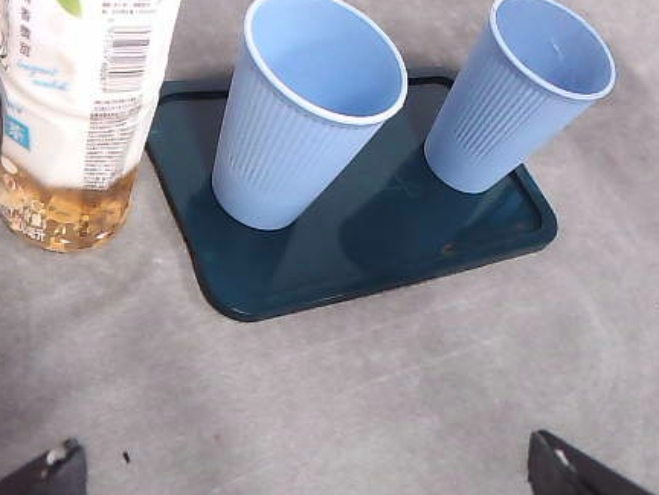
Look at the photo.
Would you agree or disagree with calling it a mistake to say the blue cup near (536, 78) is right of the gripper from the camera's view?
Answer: disagree
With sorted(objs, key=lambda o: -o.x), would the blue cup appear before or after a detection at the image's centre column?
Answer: before
